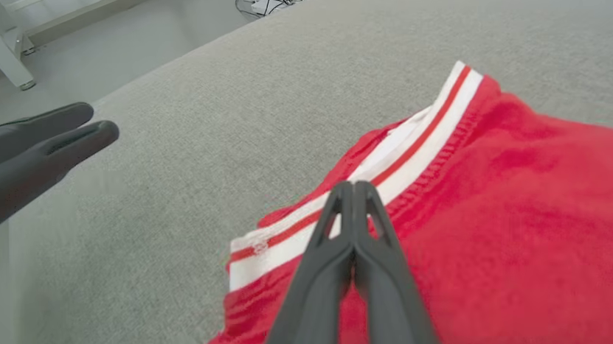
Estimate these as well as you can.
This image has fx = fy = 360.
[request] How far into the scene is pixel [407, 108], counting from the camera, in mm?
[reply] 224 mm.
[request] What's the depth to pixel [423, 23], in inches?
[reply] It's 12.7 in away.
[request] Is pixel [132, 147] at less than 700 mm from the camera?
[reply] yes
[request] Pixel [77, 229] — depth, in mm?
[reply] Maybe 225 mm.
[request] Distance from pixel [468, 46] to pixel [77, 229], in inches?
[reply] 11.7 in or so.
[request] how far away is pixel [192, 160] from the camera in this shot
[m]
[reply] Maybe 0.240 m.
